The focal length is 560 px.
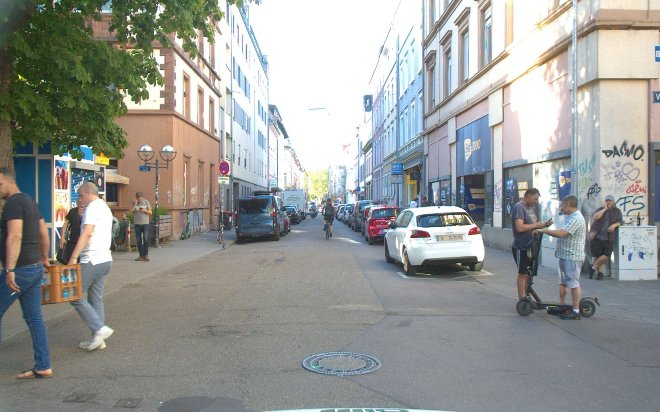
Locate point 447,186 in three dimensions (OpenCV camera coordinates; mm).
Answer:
(5080, -688, 25147)

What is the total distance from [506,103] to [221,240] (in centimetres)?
1258

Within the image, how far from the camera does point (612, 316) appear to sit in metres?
7.87

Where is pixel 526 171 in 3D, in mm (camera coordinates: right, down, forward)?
(5407, -840, 15667)

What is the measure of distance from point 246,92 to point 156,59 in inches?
1391

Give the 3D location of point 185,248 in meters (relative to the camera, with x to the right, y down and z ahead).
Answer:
(-5.31, 1.55, 19.58)

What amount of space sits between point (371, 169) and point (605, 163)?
52.5 m

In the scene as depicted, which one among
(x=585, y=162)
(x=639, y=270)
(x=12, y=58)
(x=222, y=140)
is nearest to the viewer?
(x=12, y=58)

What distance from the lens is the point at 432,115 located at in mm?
28271

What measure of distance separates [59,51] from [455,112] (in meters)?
16.5

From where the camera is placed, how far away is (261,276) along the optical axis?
11777 millimetres

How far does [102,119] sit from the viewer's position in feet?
37.4

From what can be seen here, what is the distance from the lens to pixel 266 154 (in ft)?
207

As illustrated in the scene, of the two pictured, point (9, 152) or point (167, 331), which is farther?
point (9, 152)

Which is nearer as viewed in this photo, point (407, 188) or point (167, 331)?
point (167, 331)

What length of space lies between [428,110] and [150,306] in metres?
23.0

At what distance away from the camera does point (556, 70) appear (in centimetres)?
1361

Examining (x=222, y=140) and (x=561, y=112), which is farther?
(x=222, y=140)

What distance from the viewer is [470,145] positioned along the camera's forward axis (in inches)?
832

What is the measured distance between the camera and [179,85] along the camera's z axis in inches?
938

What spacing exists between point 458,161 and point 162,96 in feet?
40.8

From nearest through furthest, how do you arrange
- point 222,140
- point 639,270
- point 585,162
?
point 639,270 → point 585,162 → point 222,140

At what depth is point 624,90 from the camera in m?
11.5
